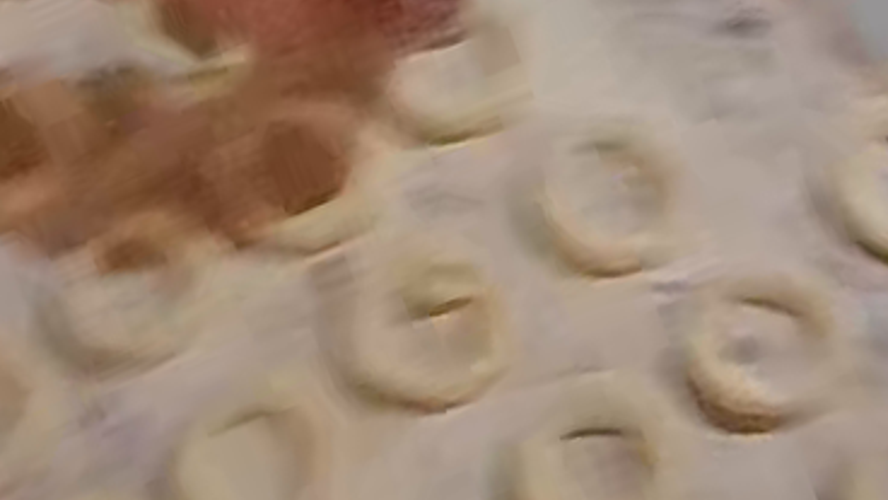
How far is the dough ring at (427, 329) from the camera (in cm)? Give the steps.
Edge pixels: (332, 329), (504, 329)
Real size: about 6.5 cm
Size in the image = 504 - 332 = 172 px
Focal length: about 1500 px
Depth = focal length * real size / size in the image = 1500 * 6.5 / 172 = 56.7 cm
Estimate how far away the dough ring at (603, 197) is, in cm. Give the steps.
Edge pixels: (603, 117), (603, 278)
Real size: about 6.3 cm
Size in the image = 278 - 117 = 161 px
Depth = focal length * real size / size in the image = 1500 * 6.3 / 161 = 58.7 cm
